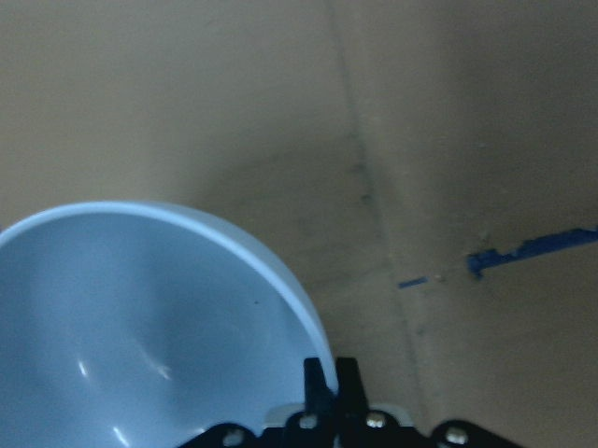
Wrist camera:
Is it more than 24 inches from the camera to the point at <297, 63>?
no
Please tell me the depth of the point at <215, 412> as seen from the camera. Answer in inches. Digits only.
7.3
Compute the depth of the point at <336, 360> in camera coordinates. Answer in inches. Digits only.
6.1
Okay, the point at <313, 336> versus the point at <555, 254>: which one's closer to the camera?
point at <313, 336>
i need the depth for the point at <121, 73>
Answer in inches. Digits only.
10.0
